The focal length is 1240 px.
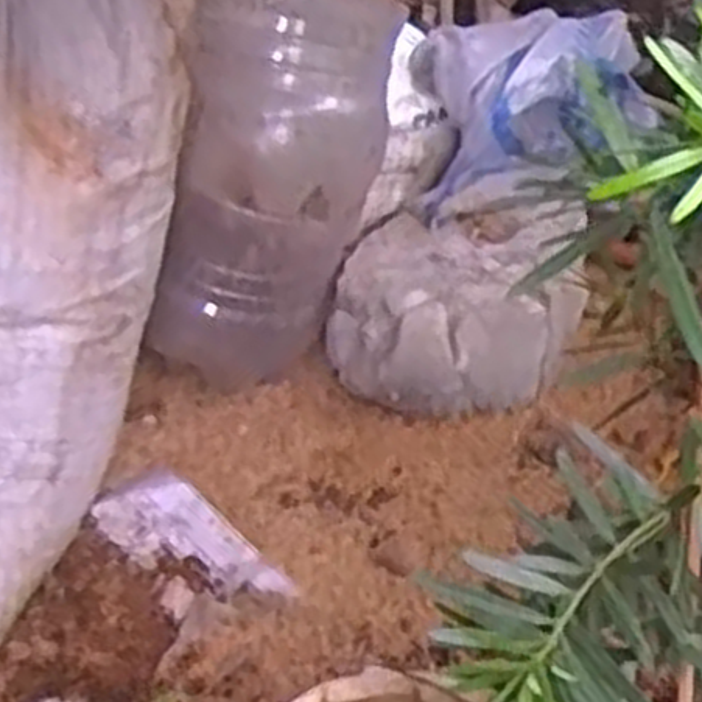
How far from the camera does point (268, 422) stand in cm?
139.1

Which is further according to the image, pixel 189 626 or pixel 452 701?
pixel 189 626

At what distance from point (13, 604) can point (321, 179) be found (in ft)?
1.702

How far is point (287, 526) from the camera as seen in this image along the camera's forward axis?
1265mm

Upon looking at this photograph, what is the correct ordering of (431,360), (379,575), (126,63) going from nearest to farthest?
1. (126,63)
2. (379,575)
3. (431,360)

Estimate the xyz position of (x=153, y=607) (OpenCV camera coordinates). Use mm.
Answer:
(-186, 242, 1158)

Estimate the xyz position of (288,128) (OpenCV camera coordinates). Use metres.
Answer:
(-0.062, -0.222, 1.249)

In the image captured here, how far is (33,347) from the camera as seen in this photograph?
110.9 cm

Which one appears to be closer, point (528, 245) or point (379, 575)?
point (379, 575)

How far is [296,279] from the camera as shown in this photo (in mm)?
1372

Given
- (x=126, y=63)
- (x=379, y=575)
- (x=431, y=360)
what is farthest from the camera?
(x=431, y=360)

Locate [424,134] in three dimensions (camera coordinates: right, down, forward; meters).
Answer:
(0.088, -0.261, 1.508)

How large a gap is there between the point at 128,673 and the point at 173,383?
0.398 meters

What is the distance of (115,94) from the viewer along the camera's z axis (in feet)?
3.506

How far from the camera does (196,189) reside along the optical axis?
1.221 meters

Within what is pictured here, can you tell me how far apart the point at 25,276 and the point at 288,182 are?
323 mm

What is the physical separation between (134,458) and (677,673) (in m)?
0.732

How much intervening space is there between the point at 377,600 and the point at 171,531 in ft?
0.732

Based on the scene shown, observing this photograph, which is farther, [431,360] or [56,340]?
[431,360]

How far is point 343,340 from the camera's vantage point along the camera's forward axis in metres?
1.380

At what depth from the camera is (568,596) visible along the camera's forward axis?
0.630 metres

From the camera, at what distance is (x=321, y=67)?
1256 millimetres

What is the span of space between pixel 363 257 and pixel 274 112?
244 millimetres
